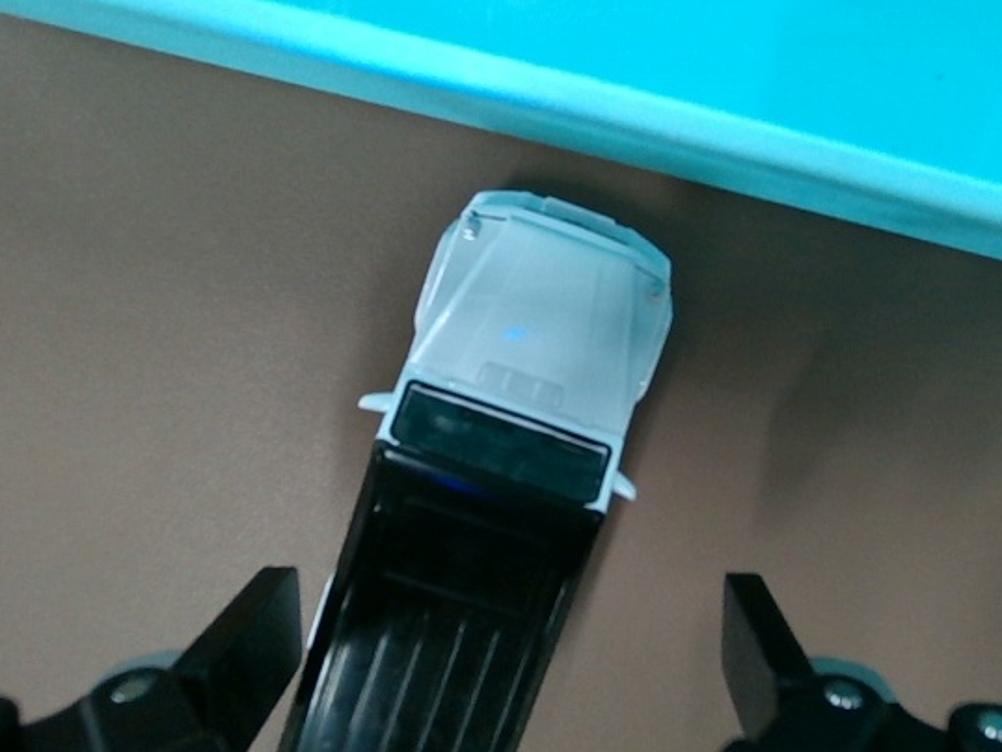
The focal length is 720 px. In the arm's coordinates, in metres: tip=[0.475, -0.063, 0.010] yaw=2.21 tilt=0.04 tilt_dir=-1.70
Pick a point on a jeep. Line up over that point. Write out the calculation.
Jeep: at (539, 319)
Where the gripper would land: (517, 587)
Error right in the image ≈ 0.008 m
Error up in the image ≈ 0.063 m
Image right, in the arm's axes = (cos(yaw), sin(yaw)) = (cos(2.21), sin(2.21)) = (-0.597, 0.803)
Image up, in the arm's axes = (-sin(yaw), cos(yaw)) = (-0.803, -0.597)
Move = error right × image right + error up × image up = 0.008 × (-0.597, 0.803) + 0.063 × (-0.803, -0.597) = (-0.055, -0.031) m
Goal = tip + move = (0.475, -0.063) + (-0.055, -0.031) = (0.420, -0.094) m
Length of the move = √((-0.055)² + (-0.031)²) = 0.063 m
Lined up before the move (within 0.02 m)? 0.063 ≥ 0.02, so no
